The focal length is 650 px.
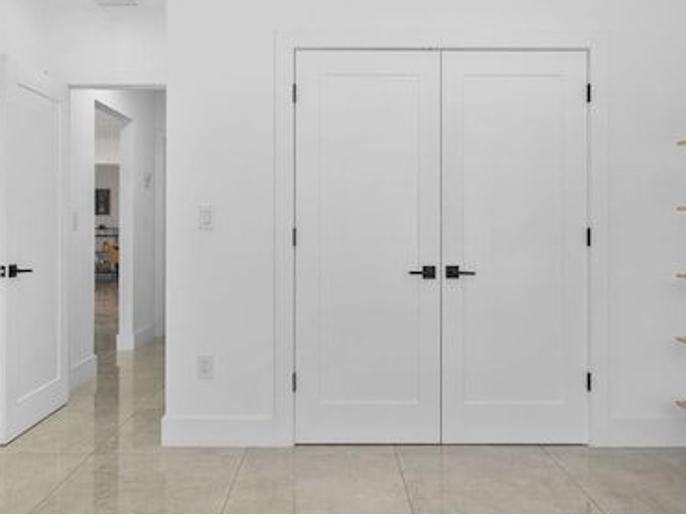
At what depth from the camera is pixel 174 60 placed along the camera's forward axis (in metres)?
3.42

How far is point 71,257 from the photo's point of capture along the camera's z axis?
4.85 metres

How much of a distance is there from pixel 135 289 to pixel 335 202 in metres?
3.34

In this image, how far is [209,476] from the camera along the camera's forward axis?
10.1 ft

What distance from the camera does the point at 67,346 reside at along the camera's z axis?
424 centimetres

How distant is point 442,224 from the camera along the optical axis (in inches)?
140

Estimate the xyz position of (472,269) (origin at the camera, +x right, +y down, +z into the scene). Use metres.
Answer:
(0.69, 0.06, 3.57)

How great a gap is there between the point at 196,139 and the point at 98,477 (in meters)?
1.74

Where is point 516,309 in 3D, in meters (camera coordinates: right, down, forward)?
(0.93, 0.28, 3.59)

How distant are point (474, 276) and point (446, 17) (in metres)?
1.41

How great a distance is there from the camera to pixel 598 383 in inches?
141

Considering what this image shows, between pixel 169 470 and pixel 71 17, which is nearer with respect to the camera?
pixel 169 470

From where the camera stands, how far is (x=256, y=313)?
3512 mm

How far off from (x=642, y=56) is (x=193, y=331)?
283 centimetres

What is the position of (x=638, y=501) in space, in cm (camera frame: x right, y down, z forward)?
(125, 104, 289)

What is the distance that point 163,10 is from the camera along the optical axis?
13.7ft

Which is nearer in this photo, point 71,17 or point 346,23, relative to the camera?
point 346,23

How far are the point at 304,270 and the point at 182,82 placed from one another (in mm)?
1208

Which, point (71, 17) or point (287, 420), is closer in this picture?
point (287, 420)

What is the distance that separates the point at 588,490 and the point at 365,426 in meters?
1.14

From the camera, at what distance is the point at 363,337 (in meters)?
3.57
